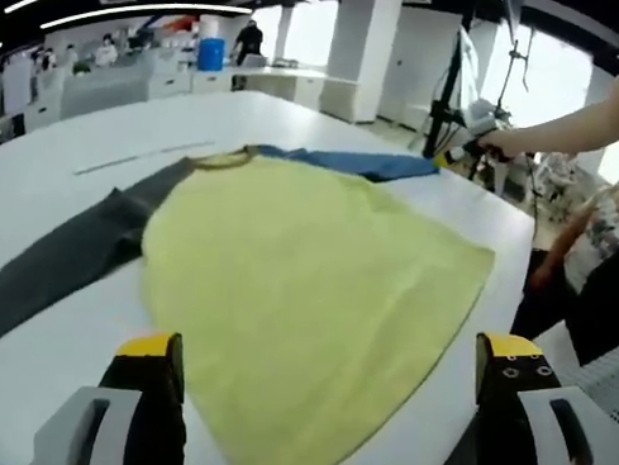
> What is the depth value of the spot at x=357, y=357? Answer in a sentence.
The z-distance from the camera to the spot at x=357, y=357 is 18.2 centimeters.
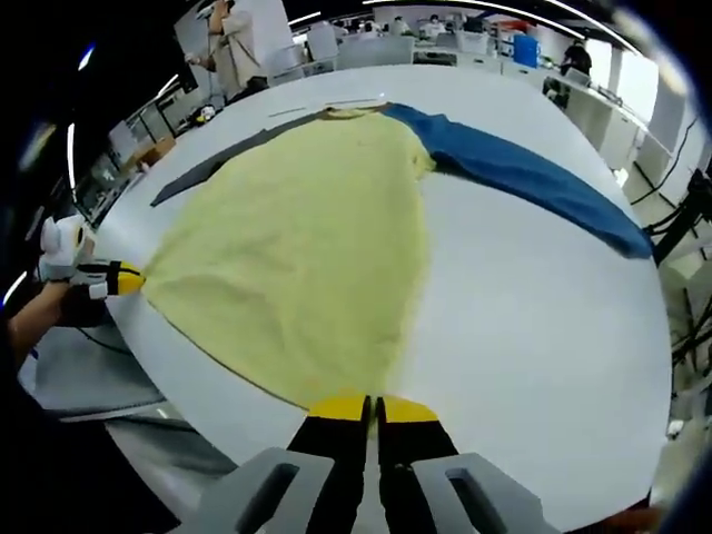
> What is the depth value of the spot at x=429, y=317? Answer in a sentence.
The z-distance from the camera to the spot at x=429, y=317 is 14.4 centimeters.
